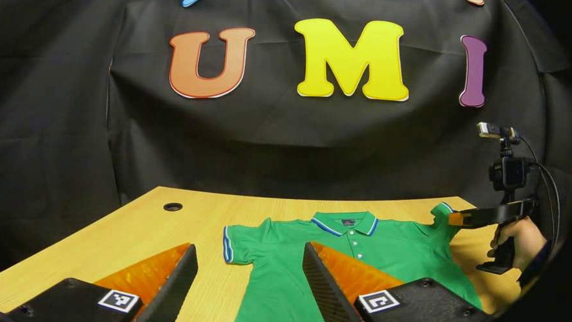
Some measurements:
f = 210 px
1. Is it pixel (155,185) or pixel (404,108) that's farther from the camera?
Pixel (155,185) is further away.
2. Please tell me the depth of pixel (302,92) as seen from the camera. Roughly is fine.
Roughly 598 millimetres.
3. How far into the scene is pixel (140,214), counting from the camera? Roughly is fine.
457 millimetres.
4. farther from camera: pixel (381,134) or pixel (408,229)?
Pixel (381,134) is farther.
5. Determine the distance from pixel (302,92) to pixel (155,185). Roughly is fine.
I get 667 millimetres.
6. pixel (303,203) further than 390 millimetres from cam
yes
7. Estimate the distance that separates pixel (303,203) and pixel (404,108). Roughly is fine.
Roughly 476 millimetres.
